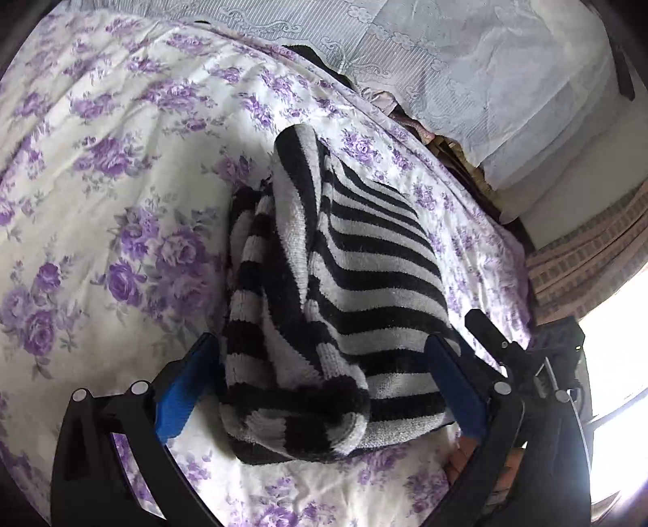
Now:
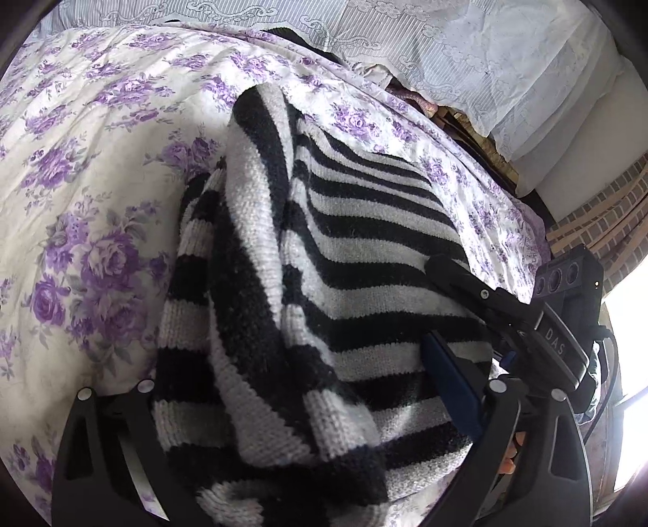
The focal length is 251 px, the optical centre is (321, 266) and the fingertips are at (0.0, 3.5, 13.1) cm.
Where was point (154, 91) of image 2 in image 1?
[199, 100]
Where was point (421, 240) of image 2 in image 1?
[411, 255]
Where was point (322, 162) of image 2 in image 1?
[338, 189]
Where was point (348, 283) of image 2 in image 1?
[355, 286]
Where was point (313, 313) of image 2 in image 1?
[327, 306]
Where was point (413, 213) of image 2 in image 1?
[404, 236]
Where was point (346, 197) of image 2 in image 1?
[356, 220]
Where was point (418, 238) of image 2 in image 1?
[409, 254]
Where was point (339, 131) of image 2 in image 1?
[347, 156]
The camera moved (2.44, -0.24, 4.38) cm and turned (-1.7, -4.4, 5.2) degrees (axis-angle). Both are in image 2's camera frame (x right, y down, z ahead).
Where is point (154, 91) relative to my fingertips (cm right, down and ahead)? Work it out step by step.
Same point in image 1: (199, 100)
Lens distortion: too large to triangulate
Depth by eye: about 13.0 cm
Right of the camera: about -13.5 cm
Down from the camera: about -14.2 cm
Offset = (right, down, depth) - fingertips = (-13.5, -14.2, 13.0) - (0.0, 3.5, 13.1) = (-13.5, -17.7, -0.1) cm
Would the fingertips close on that exact spot? no
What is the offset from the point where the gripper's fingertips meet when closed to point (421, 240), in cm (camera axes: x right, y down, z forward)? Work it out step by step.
Same point in image 1: (411, 255)
Lens distortion: too large to triangulate
Depth by eye: about 14.3 cm
Right of the camera: about 6.1 cm
Down from the camera: about -1.6 cm
Offset = (right, down, depth) - fingertips = (6.1, -1.6, 14.3) - (0.0, 3.5, 13.1) = (6.1, -5.1, 1.2) cm
Would the fingertips close on that exact spot? no
